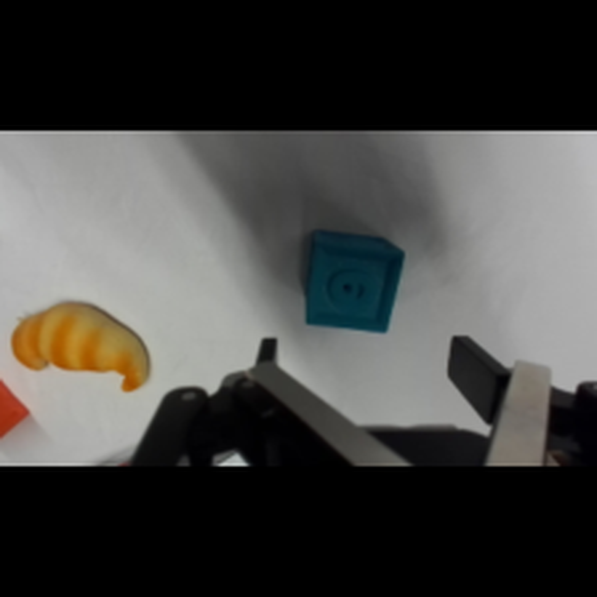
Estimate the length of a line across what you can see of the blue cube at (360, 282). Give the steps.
Real size ≈ 5.3 cm
Edge pixels: (307, 276), (395, 286)
Apparent size = √((395 − 307)² + (286 − 276)²) = 89 px
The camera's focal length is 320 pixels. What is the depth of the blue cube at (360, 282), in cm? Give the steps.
Distance from the camera = focal length × real size / apparent size = 320 × 5.3 / 89 = 19.1 cm
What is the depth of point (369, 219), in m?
0.235
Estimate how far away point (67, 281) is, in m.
0.256
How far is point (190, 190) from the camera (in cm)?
23.2
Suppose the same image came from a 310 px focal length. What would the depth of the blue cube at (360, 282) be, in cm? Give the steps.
Distance from the camera = focal length × real size / apparent size = 310 × 5.3 / 89 = 18.5 cm
